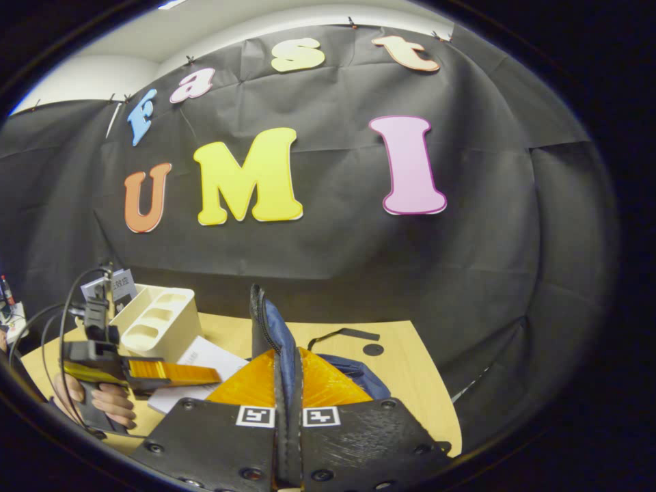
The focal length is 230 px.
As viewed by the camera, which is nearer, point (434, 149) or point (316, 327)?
point (434, 149)

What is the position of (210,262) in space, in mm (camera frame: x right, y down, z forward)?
(-369, 55, 642)

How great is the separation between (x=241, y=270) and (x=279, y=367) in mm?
574

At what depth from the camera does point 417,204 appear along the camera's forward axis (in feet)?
1.648

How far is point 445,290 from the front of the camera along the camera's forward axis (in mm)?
572

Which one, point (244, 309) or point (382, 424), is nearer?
point (382, 424)

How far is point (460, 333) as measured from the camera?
56.0cm

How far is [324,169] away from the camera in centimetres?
56.4

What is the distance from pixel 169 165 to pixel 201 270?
48.6 cm

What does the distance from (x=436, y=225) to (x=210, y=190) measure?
66.6cm

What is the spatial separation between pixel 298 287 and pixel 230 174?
43.5 cm

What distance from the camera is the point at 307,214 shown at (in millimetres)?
583

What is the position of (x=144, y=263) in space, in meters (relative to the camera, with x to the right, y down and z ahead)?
(-0.734, 0.061, 0.683)

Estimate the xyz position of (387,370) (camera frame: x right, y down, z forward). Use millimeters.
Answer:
(156, 321, 439)

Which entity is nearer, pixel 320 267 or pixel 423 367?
pixel 423 367

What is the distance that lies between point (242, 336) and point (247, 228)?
36.4 cm

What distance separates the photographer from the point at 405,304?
62.1cm

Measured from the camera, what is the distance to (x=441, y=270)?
0.564 meters

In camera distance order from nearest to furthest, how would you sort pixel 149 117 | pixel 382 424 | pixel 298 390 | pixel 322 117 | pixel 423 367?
pixel 382 424
pixel 298 390
pixel 423 367
pixel 322 117
pixel 149 117

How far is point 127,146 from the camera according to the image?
0.656m

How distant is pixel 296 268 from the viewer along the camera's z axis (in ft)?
1.983

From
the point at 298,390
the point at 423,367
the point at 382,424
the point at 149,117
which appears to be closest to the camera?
the point at 382,424

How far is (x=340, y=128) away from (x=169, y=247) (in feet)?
2.368
